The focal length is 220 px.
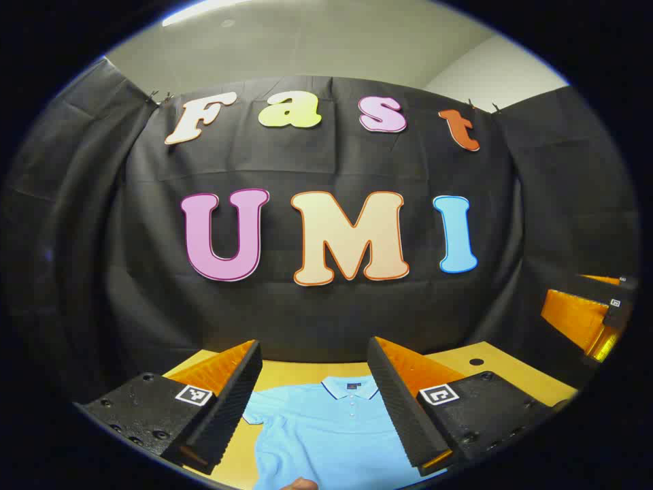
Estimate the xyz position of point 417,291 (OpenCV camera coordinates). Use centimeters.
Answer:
(27.5, 15.8, 60.3)

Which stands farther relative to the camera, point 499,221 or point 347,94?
point 347,94

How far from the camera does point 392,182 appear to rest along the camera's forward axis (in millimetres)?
652

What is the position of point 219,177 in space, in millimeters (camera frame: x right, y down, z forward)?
(-348, -254, 620)

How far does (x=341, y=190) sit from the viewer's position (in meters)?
0.638

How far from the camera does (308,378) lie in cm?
49.5

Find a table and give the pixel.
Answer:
[489,363]

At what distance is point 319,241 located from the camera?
1.971ft

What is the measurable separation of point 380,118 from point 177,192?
2.709 ft

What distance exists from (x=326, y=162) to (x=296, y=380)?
744 millimetres

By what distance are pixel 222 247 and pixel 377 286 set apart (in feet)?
1.550

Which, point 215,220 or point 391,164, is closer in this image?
point 215,220

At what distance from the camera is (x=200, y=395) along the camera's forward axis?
0.055m

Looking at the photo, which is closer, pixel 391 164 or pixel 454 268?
pixel 454 268

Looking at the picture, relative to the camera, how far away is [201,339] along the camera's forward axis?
573 mm

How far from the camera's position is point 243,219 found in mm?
587

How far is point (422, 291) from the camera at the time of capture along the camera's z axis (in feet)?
1.977

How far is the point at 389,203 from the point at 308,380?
0.623 meters

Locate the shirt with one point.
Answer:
(330, 429)
